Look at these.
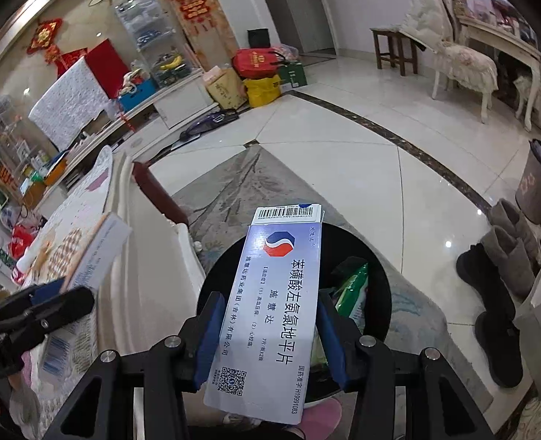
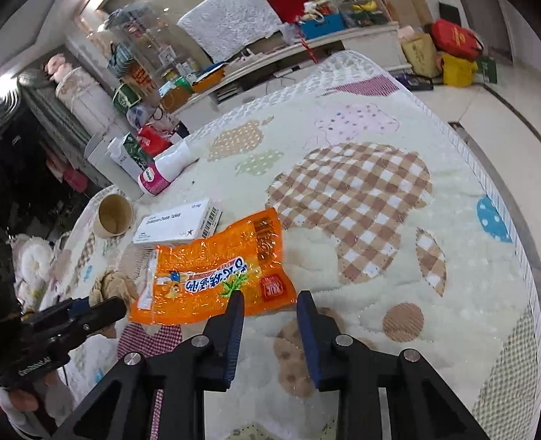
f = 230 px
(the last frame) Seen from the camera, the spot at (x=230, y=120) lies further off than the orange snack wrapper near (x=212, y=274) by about 0.27 m.
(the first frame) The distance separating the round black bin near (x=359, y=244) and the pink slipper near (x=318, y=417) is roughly 0.43 m.
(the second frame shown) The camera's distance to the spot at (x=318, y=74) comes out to 0.39 m.
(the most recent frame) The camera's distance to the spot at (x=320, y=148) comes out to 0.21 m.
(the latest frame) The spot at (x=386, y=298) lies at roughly 0.10 m from the camera.
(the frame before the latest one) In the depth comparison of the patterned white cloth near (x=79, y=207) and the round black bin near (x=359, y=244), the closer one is the round black bin.
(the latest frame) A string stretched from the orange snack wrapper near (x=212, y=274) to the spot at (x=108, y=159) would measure 0.38 m.
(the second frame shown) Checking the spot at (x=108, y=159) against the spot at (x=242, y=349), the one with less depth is the spot at (x=242, y=349).
